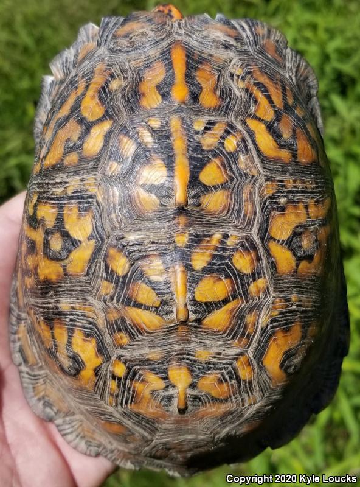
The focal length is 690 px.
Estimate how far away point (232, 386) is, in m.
0.200
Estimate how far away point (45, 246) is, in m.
0.208
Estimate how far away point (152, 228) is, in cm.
19.2
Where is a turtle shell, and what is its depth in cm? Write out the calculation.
Position in the image: (178, 246)
Endpoints: (178, 13), (178, 473)
Size in pixels = 473 − 13 = 460 px
Physical size ≈ 13.5 cm
Distance = focal length × physical size / size in pixels = 690 × 13.5 / 460 = 20.2 cm
